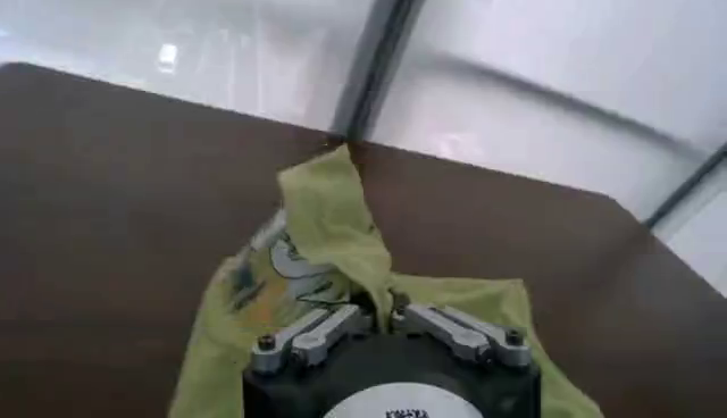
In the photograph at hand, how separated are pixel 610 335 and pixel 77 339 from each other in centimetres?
54.6

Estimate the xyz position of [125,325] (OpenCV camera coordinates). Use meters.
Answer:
(-0.188, 0.093, 0.297)

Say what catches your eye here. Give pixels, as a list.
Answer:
- cloth (331, 232)
- white printed graphic (290, 261)

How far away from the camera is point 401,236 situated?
1.601 feet

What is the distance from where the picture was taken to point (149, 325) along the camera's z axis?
0.303 meters

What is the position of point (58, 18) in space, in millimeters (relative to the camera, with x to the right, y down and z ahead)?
(-486, -306, 599)

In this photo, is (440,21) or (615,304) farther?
(440,21)

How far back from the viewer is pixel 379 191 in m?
0.557

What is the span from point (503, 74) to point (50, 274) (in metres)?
0.820

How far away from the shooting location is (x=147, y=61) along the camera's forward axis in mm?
665

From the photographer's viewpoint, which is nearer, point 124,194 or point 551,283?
point 124,194

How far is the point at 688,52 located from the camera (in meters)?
0.850

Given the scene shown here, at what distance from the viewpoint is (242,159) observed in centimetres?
52.4

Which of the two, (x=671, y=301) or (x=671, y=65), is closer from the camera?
(x=671, y=301)

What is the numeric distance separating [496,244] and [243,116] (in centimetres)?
44.7

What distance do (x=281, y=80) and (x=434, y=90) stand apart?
1.039 ft

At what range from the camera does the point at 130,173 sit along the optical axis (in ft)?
1.431

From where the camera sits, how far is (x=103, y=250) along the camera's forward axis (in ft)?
1.135
